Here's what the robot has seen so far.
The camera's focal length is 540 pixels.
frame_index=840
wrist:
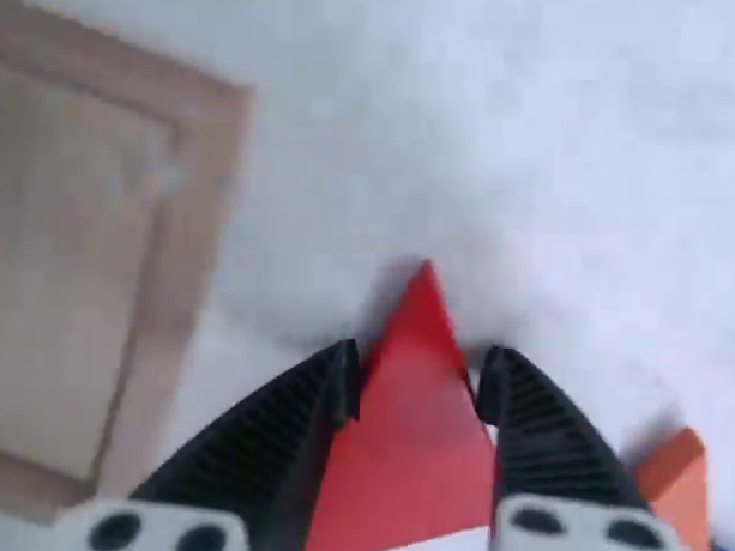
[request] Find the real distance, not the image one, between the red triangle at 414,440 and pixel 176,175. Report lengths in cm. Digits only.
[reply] 7.5
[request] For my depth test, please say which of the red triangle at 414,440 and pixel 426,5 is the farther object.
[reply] red triangle at 414,440
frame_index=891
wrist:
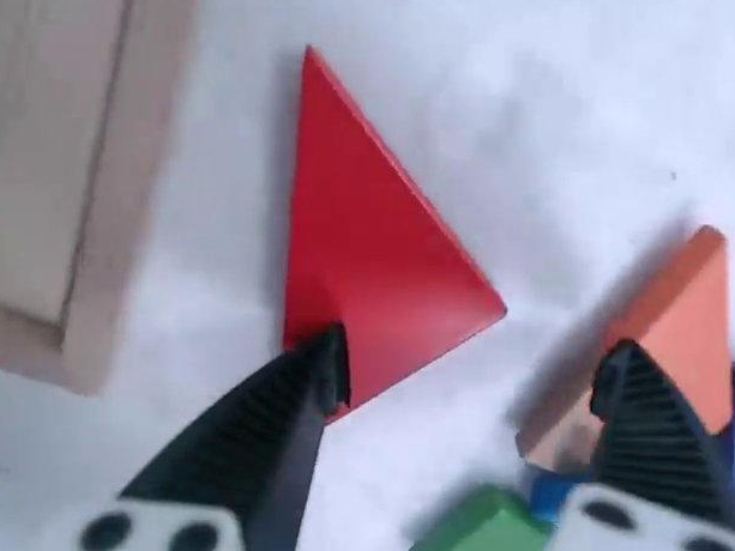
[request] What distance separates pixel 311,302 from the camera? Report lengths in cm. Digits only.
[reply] 12.2
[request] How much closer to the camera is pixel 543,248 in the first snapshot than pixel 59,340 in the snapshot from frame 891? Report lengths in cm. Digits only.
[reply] 2.3
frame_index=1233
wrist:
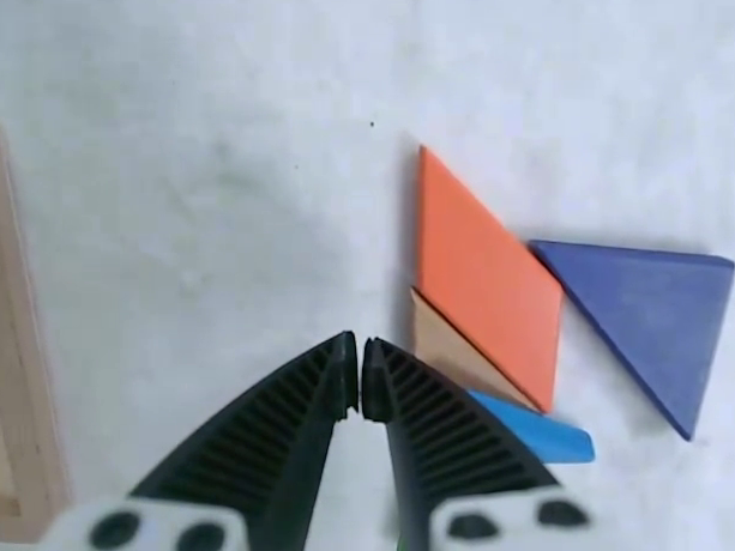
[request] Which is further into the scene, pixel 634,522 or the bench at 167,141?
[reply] pixel 634,522
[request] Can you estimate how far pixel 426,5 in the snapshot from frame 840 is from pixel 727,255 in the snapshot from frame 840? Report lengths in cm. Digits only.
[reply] 7.6
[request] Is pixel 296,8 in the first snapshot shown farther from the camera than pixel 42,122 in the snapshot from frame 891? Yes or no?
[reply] no
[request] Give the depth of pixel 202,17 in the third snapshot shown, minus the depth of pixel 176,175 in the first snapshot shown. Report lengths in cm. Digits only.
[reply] 2.1
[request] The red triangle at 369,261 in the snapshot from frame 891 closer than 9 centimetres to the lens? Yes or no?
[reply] no
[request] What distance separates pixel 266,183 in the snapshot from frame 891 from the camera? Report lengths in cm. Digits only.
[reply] 11.4
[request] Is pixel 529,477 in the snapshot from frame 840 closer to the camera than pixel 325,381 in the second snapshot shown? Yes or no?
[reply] yes
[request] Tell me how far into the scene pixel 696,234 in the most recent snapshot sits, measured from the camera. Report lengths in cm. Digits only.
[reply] 12.9
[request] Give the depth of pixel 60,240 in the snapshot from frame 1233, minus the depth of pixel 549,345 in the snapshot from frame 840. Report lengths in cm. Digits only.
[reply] 2.4
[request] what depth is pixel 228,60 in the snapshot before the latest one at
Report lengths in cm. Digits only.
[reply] 10.4
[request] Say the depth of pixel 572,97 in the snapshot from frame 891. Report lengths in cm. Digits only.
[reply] 10.5
